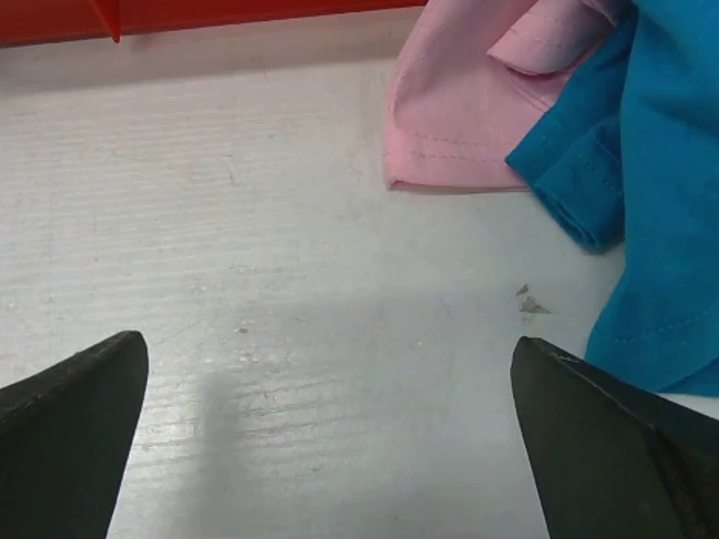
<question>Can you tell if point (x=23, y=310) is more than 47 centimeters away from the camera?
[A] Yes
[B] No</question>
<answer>B</answer>
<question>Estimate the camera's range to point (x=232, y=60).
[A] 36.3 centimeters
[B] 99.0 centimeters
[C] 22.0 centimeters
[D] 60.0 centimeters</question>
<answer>C</answer>
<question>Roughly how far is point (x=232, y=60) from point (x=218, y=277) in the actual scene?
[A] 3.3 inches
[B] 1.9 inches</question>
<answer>A</answer>
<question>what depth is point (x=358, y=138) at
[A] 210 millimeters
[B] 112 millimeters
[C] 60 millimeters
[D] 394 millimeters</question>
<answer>A</answer>
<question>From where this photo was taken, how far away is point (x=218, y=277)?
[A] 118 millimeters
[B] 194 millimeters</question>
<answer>B</answer>
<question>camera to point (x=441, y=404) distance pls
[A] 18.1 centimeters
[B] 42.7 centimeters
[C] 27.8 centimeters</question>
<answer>A</answer>
